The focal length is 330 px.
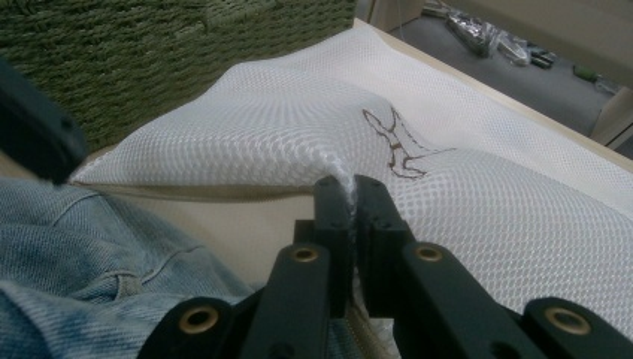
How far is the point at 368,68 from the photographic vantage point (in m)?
0.39

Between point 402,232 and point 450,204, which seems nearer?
point 402,232

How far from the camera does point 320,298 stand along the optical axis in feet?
0.19

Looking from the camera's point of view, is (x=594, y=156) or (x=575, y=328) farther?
(x=594, y=156)

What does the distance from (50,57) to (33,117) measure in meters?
0.16

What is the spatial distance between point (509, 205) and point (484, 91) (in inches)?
11.83

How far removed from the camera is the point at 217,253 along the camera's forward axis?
21.5cm

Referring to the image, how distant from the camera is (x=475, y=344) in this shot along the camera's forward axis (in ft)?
0.16

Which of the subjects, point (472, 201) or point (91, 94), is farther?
point (91, 94)

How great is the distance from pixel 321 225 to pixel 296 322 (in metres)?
0.03

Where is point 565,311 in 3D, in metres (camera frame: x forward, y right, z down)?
(0.057, 0.044, 0.024)

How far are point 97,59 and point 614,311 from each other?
33.2 centimetres

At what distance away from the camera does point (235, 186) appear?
0.13 m

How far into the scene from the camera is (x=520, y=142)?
0.35 meters

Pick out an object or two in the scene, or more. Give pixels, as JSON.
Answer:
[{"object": "white mesh bag", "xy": [478, 202]}]

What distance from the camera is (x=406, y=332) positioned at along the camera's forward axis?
0.224 feet

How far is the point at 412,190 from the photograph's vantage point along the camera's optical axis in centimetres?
15.8

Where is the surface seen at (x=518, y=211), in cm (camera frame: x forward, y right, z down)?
(15.6, 9.8, 1.6)
